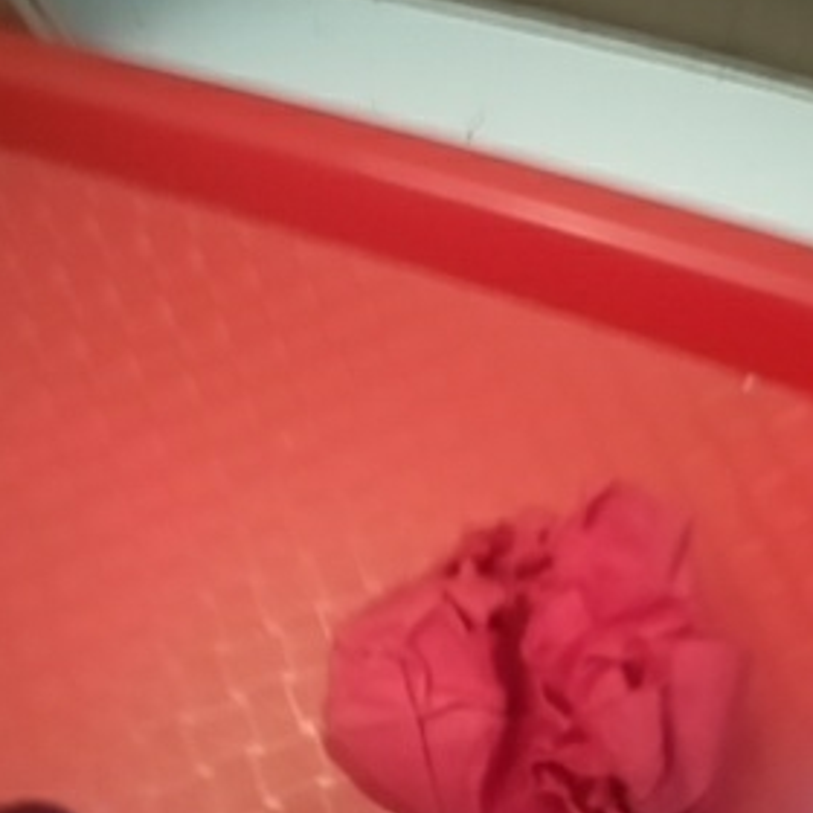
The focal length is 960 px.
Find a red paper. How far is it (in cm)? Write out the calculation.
Pixel: (544, 701)
Edge pixels: (408, 584), (722, 778)
Size in the image = sqrt((722 - 408)^2 + (778 - 584)^2) = 369 px
True size: about 4.2 cm
Distance from the camera = focal length * true size / size in the image = 960 * 4.2 / 369 = 10.9 cm
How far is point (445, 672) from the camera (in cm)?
10.9
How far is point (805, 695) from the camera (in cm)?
14.0
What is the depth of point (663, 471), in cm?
15.2
